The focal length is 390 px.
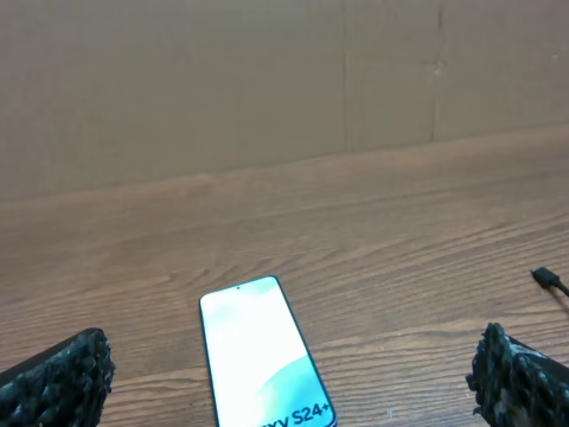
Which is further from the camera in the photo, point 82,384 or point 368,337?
point 368,337

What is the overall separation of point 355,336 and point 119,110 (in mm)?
466

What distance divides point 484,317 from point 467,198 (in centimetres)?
20.0

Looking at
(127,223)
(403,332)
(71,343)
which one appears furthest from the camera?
(127,223)

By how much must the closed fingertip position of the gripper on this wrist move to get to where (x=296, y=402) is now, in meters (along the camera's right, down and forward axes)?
(0.006, 0.091, 0.159)

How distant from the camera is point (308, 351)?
289 millimetres

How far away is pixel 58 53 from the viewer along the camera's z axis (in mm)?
525

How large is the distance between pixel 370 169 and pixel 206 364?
1.225 ft

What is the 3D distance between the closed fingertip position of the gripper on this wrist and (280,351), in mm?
207

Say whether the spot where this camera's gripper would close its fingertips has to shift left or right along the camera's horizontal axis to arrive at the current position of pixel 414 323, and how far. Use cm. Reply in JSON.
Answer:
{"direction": "right", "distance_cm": 10.3}

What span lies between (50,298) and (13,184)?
30.9 cm

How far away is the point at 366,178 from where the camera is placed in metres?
0.541

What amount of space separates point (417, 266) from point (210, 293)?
20.2 centimetres

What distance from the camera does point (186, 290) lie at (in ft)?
1.243

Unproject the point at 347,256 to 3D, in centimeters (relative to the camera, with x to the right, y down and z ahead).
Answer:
(6.6, 4.5, 39.6)

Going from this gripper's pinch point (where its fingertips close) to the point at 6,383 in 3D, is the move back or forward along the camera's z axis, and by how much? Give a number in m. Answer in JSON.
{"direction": "back", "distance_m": 0.028}

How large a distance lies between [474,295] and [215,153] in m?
0.428

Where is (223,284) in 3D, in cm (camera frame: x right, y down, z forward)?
(-5.9, 6.9, 38.1)

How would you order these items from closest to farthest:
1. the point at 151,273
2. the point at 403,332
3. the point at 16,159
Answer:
the point at 403,332 < the point at 151,273 < the point at 16,159

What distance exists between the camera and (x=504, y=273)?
0.346 metres

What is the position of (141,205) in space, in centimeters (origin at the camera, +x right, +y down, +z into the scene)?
(-20.0, -1.1, 54.8)

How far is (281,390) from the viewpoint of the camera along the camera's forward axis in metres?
0.263

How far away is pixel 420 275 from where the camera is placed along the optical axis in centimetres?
35.8

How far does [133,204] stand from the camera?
554mm

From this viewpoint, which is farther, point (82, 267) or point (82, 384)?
point (82, 267)

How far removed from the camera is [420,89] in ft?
1.947

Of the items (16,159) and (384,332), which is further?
(16,159)
